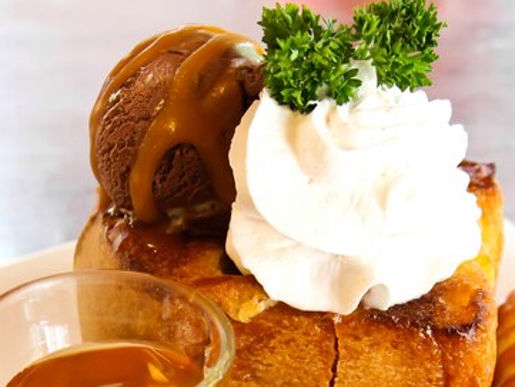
[request] Camera-to-spot at x=344, y=63 range?
1) 32 centimetres 2) 16 centimetres
[reply] 1) 32 centimetres
[request] How far from the camera would you say the green herb garnish at pixel x=337, y=44 is?
1) 32 centimetres 2) 20 centimetres
[reply] 1) 32 centimetres
[request] what is distance between the spot at x=348, y=263 and the green herb garnish at pixel x=337, y=44
1) 2 centimetres 2) 4 centimetres
[reply] 2) 4 centimetres
[request] Tell me the distance from the viewpoint to the chocolate ice cream scoop at pixel x=174, y=127.
1) 33 centimetres 2) 16 centimetres
[reply] 1) 33 centimetres
[request] Determine whether the toasted bread crust at pixel x=338, y=376 is positioned at a distance of less than 20 centimetres from the camera.
1) No 2) Yes
[reply] 1) No
[request] Estimate the distance that separates the spot at x=353, y=309 and the chocolate ice cream scoop at pixel x=174, y=127.
1) 10 centimetres 2) 5 centimetres
[reply] 2) 5 centimetres
[request] Checking: how far is the whipped cream swirl at pixel x=353, y=197 from my camera right now?
1) 32 centimetres 2) 96 centimetres 3) 19 centimetres 4) 55 centimetres
[reply] 1) 32 centimetres
[request] How far is the toasted bread crust at pixel x=338, y=376 to the whipped cream swirl at pixel x=353, y=197?
1) 2 centimetres 2) 4 centimetres
[reply] 2) 4 centimetres
